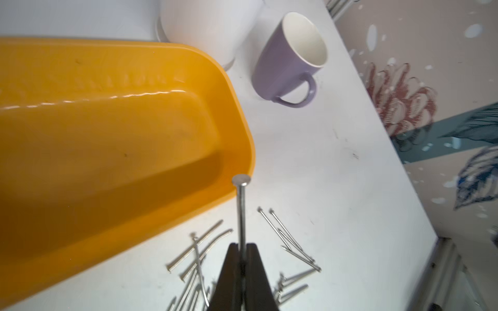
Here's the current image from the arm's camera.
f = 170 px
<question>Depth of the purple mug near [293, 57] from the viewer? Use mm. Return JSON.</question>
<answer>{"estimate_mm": 222}</answer>
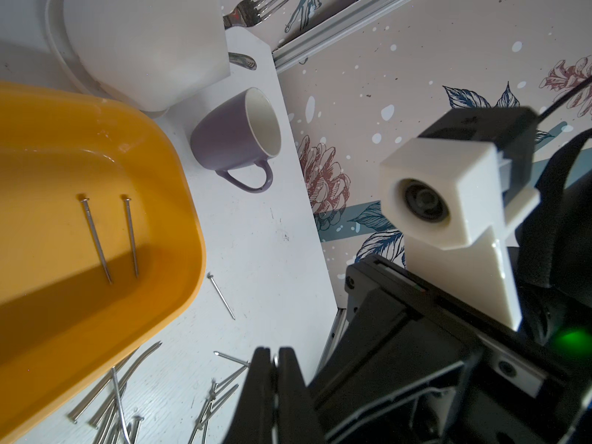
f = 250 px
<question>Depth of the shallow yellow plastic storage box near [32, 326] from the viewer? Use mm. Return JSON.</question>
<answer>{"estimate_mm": 173}</answer>
